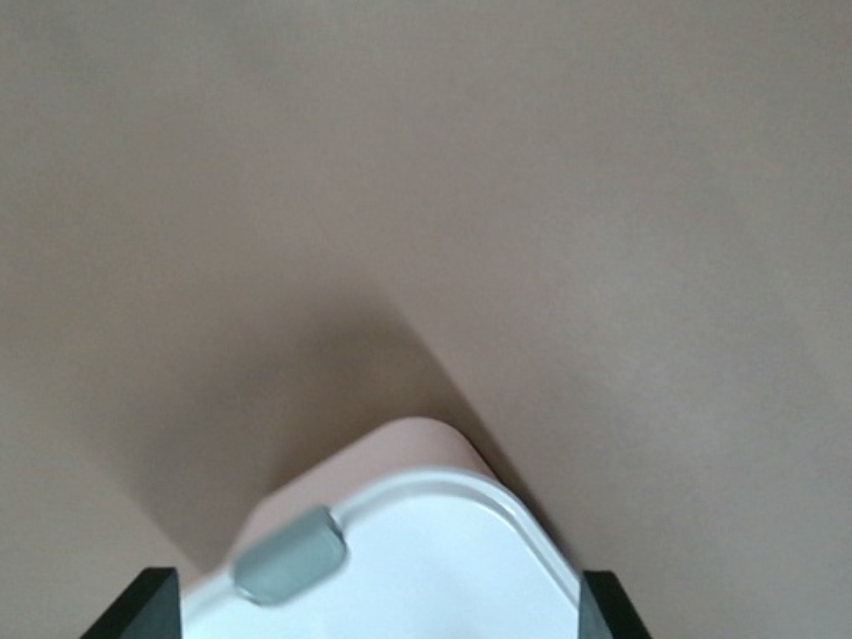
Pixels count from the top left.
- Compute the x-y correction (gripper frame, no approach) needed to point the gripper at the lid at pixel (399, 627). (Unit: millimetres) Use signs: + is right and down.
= -2, 112
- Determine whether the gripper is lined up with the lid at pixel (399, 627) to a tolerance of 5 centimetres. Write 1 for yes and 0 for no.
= 0
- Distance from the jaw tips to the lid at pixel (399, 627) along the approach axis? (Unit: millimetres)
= 208
